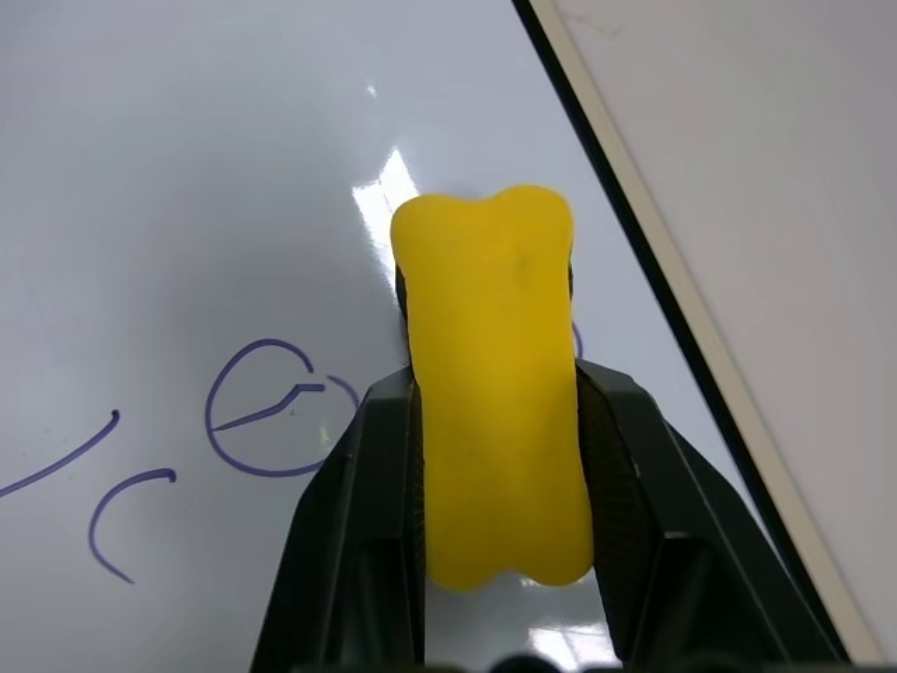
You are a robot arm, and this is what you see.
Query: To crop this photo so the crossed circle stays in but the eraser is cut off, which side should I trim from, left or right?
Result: right
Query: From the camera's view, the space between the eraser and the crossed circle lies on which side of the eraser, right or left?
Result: left
